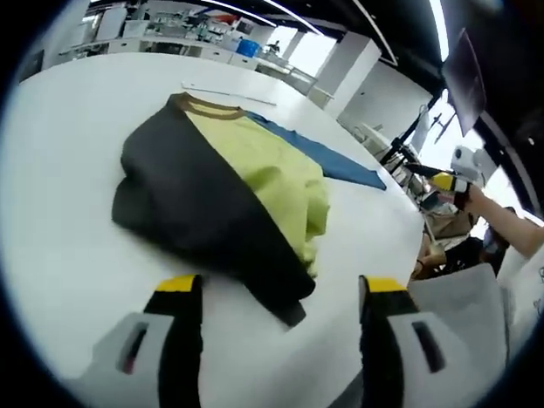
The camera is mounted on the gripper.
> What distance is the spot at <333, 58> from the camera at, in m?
Its depth is about 3.216 m.
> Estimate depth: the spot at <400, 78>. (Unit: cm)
The spot at <400, 78> sits about 309.8 cm away.
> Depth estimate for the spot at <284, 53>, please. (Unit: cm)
Maybe 483.5 cm.
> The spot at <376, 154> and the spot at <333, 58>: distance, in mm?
That's roughly 3011 mm.
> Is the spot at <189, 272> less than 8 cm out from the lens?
No
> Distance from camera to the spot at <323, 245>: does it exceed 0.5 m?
No
